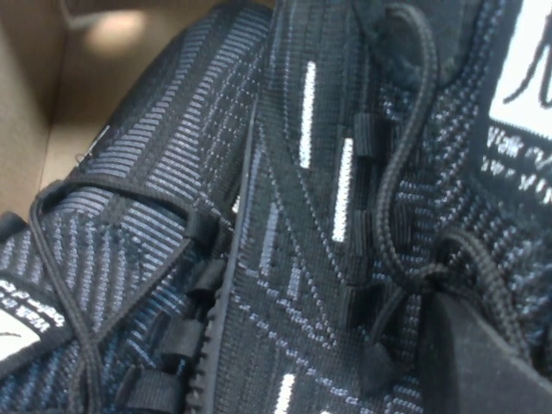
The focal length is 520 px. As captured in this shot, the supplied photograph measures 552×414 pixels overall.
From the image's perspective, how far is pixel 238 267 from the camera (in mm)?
137

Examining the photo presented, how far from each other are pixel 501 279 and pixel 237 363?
68 mm

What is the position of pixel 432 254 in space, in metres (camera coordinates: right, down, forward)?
(0.035, 0.008, 0.117)

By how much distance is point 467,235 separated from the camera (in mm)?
105

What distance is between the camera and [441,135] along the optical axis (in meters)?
0.11

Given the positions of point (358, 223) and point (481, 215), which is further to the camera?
point (358, 223)

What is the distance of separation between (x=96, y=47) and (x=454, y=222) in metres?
0.23

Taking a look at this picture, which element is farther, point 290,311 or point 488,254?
point 290,311

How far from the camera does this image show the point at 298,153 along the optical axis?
0.14 metres

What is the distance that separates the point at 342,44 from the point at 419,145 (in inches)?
1.35

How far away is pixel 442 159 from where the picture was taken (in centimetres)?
11.4

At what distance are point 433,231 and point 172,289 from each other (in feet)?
0.26

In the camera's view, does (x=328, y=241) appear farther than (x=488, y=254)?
Yes

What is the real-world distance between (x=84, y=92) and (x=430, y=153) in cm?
20.7

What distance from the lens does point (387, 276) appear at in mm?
125

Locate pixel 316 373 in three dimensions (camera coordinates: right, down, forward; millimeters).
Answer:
(10, 38, 128)

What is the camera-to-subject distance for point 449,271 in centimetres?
11.0

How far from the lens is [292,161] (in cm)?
13.8

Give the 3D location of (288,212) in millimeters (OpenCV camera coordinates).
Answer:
(4, -2, 137)

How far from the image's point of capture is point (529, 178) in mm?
98
